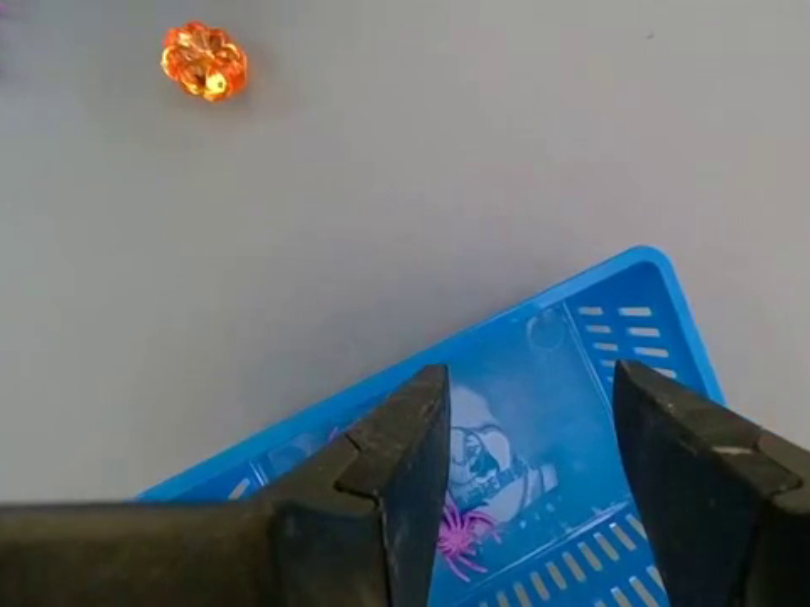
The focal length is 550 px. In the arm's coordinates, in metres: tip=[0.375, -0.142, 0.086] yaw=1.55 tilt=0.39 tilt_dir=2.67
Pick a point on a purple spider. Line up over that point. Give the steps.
Purple spider: at (459, 531)
Going straight down, the gripper lands at: (461, 351)
Offset right in the picture ~ -0.001 m
Offset up in the picture ~ -0.066 m
Picture right, in the arm's axes = (cos(yaw), sin(yaw)) = (cos(1.55), sin(1.55)) = (0.021, 1.000)
Picture up, in the arm's axes = (-sin(yaw), cos(yaw)) = (-1.000, 0.021)
Move = offset right * picture right + offset up * picture up = -0.001 * (0.021, 1.000) + (-0.066) * (-1.000, 0.021) = (0.066, -0.002) m
Goal = tip + move = (0.375, -0.142) + (0.066, -0.002) = (0.441, -0.144) m
Distance to move = sqrt(0.066**2 + (-0.002)**2) = 0.066 m
Lined up to begin with (within 0.02 m)? 0.066 >= 0.02, so no
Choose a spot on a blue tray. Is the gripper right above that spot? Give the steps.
Blue tray: at (615, 338)
Going straight down, the gripper lands at: (461, 351)
Offset right in the picture ~ 0.049 m
Offset up in the picture ~ 0.005 m
Picture right, in the arm's axes = (cos(yaw), sin(yaw)) = (cos(1.55), sin(1.55)) = (0.021, 1.000)
Picture up, in the arm's axes = (-sin(yaw), cos(yaw)) = (-1.000, 0.021)
Move = offset right * picture right + offset up * picture up = 0.049 * (0.021, 1.000) + 0.005 * (-1.000, 0.021) = (-0.004, 0.049) m
Goal = tip + move = (0.375, -0.142) + (-0.004, 0.049) = (0.371, -0.093) m
Distance to move = sqrt((-0.004)**2 + 0.049**2) = 0.049 m
Lined up (within 0.02 m)? 0.049 >= 0.02, so no
